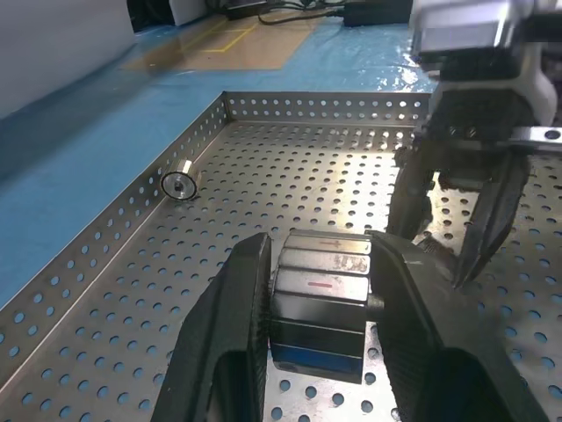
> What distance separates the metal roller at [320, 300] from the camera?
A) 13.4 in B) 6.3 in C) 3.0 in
C
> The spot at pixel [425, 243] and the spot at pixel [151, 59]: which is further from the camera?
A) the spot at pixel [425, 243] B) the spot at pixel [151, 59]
B
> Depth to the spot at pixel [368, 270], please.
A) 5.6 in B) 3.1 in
B
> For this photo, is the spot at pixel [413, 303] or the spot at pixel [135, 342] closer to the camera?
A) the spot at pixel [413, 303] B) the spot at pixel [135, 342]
A
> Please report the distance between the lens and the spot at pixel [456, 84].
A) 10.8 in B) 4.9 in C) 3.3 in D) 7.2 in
D
